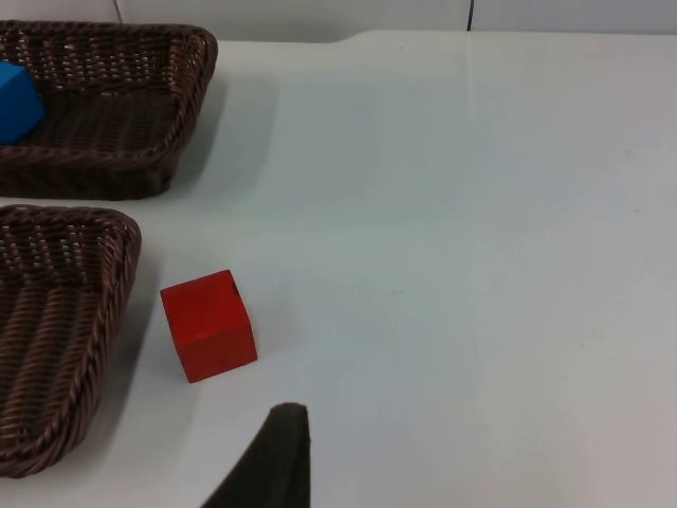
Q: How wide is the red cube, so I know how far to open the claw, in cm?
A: around 4.8 centimetres
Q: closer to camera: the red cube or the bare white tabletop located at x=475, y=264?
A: the red cube
